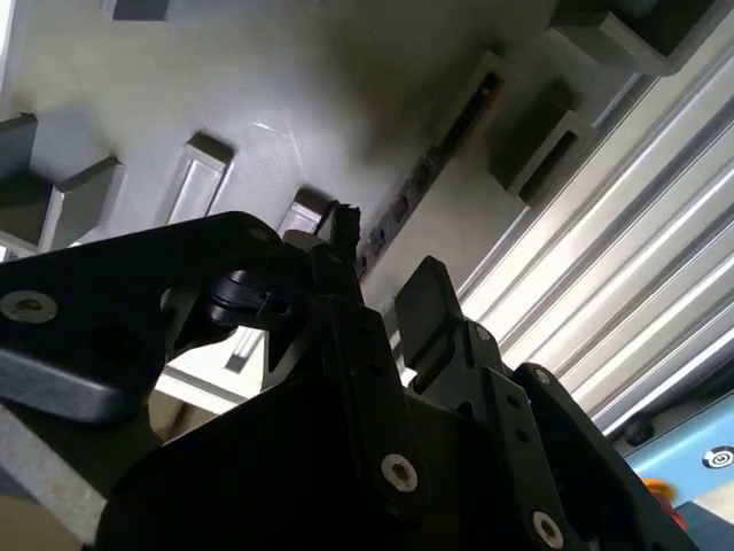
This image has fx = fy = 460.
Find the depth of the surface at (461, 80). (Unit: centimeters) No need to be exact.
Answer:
Approximately 17 cm.
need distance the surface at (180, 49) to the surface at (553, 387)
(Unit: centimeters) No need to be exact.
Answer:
Approximately 17 cm.
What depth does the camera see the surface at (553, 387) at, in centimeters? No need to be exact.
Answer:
Approximately 11 cm.
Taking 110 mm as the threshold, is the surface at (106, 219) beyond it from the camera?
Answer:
Yes.
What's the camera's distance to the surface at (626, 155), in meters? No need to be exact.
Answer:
Approximately 0.20 m.
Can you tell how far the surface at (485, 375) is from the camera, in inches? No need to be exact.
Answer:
Approximately 4 in.
